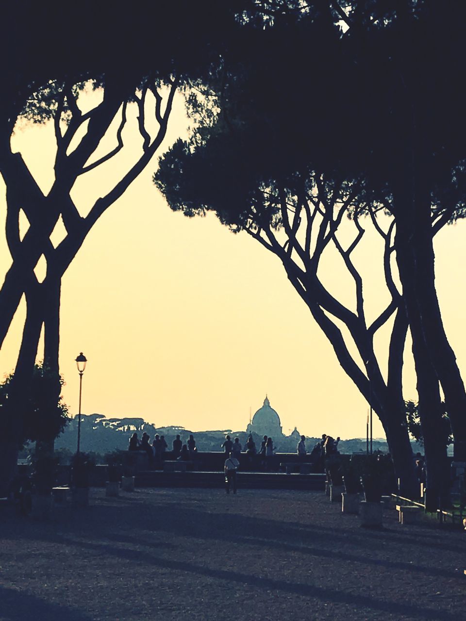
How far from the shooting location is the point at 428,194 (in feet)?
62.6

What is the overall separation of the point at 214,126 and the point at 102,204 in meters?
5.97

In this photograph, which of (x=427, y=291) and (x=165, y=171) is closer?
(x=427, y=291)

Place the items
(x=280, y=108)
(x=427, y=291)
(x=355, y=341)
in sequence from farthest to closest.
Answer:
(x=355, y=341) > (x=280, y=108) > (x=427, y=291)

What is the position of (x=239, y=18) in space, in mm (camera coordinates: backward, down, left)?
(-21688, -5491, -123)

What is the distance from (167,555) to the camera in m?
13.4

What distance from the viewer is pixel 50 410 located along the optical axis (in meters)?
25.8

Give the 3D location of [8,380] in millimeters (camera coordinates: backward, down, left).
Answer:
(-24844, 1508, 4828)

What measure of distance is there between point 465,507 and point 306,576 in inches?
113

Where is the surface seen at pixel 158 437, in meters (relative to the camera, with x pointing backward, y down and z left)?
(-42.31, 4.65, 2.75)

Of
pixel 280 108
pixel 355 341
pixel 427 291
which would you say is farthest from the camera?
pixel 355 341

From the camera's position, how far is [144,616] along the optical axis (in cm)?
844

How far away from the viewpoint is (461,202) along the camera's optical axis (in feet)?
83.4

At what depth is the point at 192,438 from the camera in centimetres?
4406

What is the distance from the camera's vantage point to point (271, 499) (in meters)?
28.6

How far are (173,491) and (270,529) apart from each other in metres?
15.1

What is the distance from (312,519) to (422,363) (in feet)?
12.0

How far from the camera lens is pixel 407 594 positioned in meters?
10.1

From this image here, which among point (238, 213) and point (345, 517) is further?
point (238, 213)

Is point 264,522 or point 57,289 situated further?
point 57,289

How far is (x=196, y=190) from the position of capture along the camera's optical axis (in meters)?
26.7

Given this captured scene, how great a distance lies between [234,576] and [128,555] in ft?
8.17

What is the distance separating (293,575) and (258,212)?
54.0ft
